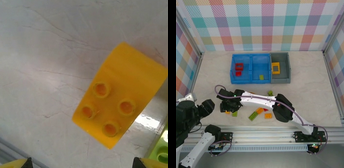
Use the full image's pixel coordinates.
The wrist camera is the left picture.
Q: Depth to the yellow brick seen at (x=120, y=95), please. Measure in mm. A rough figure will do. Spell it out.
A: one hundred two millimetres
Q: Where along the depth axis is the point at (x=14, y=114), counting from the camera? Measure in mm. A rough figure will do. Spell it out.
A: one hundred ninety-four millimetres
Q: Under 70 millimetres from the camera, the point at (x=91, y=52)?
A: no
Q: From this vantage point, how far off is the point at (x=3, y=94)? Measure in mm. A rough figure will do. Spell it out.
A: one hundred ninety-four millimetres
Q: Measure how much further back the point at (x=62, y=9) is relative to the point at (x=127, y=103). Measure in mm. A rough figure will do. Spell it out.
A: forty-five millimetres
Q: Is it the point at (x=164, y=101) or the point at (x=123, y=61) that's farther from the camera?
A: the point at (x=164, y=101)
